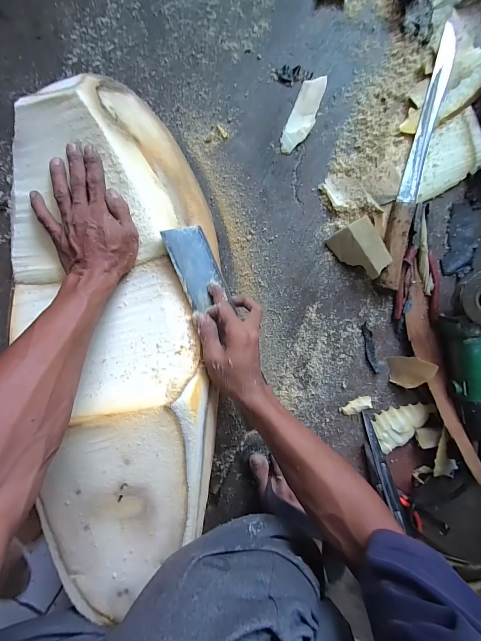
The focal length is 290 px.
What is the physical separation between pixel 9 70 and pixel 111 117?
338 mm

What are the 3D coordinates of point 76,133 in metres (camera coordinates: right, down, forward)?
(-0.207, -0.237, 0.370)

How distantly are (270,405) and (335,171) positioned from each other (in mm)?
403

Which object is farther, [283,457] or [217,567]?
[283,457]

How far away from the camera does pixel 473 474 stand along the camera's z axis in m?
0.440

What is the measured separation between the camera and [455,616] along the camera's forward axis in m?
0.205

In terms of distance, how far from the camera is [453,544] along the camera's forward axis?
518mm

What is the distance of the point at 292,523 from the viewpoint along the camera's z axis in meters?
0.440

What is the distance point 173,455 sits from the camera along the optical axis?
0.369 meters

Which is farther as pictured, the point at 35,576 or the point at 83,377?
the point at 35,576

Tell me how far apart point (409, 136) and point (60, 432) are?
63.5cm

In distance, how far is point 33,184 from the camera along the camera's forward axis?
385 mm

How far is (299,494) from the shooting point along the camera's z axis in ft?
1.173

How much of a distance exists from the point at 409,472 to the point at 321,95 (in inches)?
26.22

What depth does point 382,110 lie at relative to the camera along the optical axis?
0.487m

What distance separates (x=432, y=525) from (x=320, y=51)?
843 millimetres

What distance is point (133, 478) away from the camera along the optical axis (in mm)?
369

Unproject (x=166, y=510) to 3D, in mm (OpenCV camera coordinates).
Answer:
(-93, 241, 370)

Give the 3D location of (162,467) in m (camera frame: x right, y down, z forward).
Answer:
(-0.098, 0.185, 0.369)

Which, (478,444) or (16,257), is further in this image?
(478,444)

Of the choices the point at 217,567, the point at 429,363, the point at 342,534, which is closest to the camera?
the point at 217,567

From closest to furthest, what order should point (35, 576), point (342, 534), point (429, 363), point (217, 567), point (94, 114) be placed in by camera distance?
point (217, 567), point (342, 534), point (94, 114), point (429, 363), point (35, 576)

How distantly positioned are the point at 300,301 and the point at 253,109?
34.1 cm
